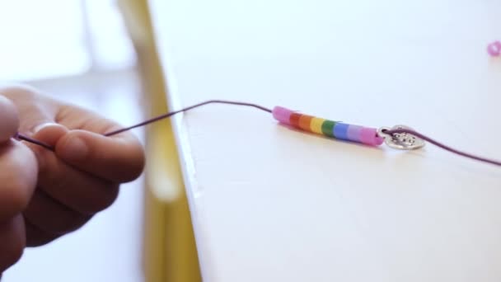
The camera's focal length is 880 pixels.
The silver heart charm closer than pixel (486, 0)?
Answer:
yes
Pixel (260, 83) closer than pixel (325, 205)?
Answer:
no
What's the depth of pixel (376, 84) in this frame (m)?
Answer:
Roughly 0.330 meters.
